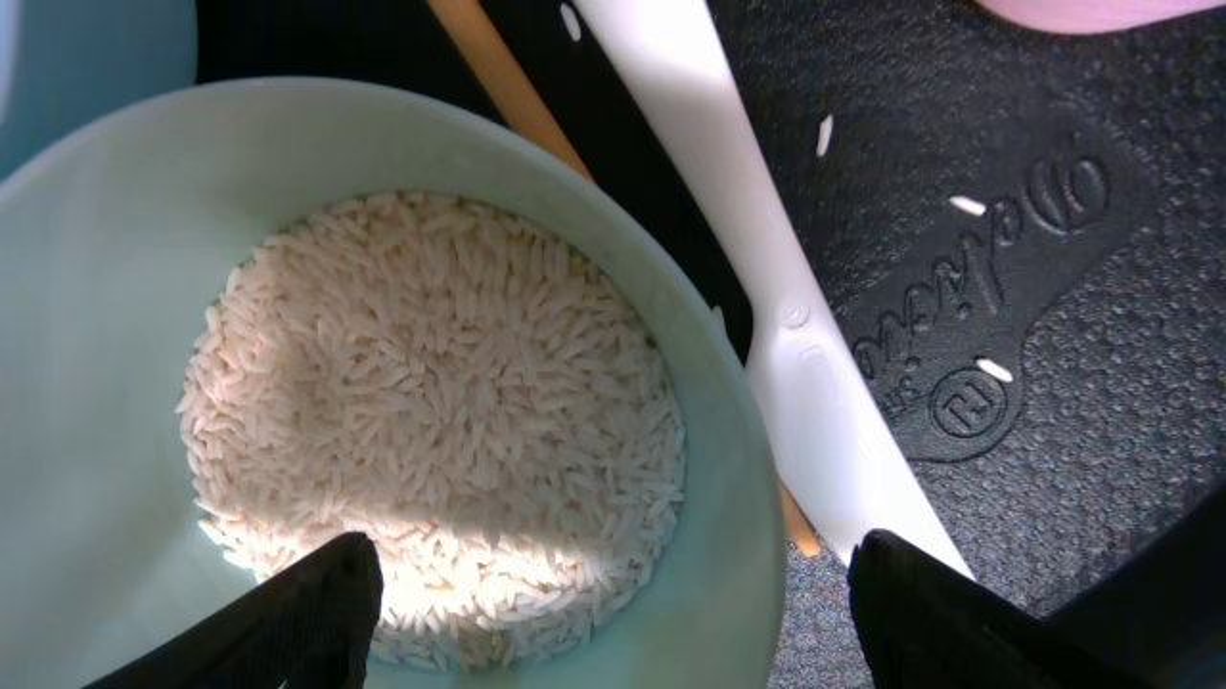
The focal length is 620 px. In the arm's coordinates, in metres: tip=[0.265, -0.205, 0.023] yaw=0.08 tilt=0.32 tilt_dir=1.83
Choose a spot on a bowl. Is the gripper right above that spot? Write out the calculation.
Bowl: pixel (142, 207)
Going straight down, the gripper lands at: (617, 521)
Offset right in the picture ≈ -0.065 m
Offset up in the picture ≈ 0.053 m
Picture right, in the arm's axes = (cos(yaw), sin(yaw)) = (cos(0.08), sin(0.08)) = (0.997, 0.080)
Picture up, in the arm's axes = (-sin(yaw), cos(yaw)) = (-0.080, 0.997)
Move = offset right × picture right + offset up × picture up = -0.065 × (0.997, 0.080) + 0.053 × (-0.080, 0.997) = (-0.069, 0.048) m
Goal = tip + move = (0.265, -0.205) + (-0.069, 0.048) = (0.196, -0.157) m
Length of the move = √((-0.069)² + 0.048²) = 0.084 m
Lined up (within 0.02 m)? 0.084 ≥ 0.02, so no
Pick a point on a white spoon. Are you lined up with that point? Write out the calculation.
White spoon: pixel (845, 471)
Going straight down, the gripper lands at: (617, 521)
Offset right in the picture ≈ 0.043 m
Offset up in the picture ≈ 0.007 m
Picture right, in the arm's axes = (cos(yaw), sin(yaw)) = (cos(0.08), sin(0.08)) = (0.997, 0.080)
Picture up, in the arm's axes = (-sin(yaw), cos(yaw)) = (-0.080, 0.997)
Move = offset right × picture right + offset up × picture up = 0.043 × (0.997, 0.080) + 0.007 × (-0.080, 0.997) = (0.042, 0.010) m
Goal = tip + move = (0.265, -0.205) + (0.042, 0.010) = (0.307, -0.195) m
Length of the move = √(0.042² + 0.010²) = 0.043 m
Lined up (within 0.02 m)? 0.043 ≥ 0.02, so no
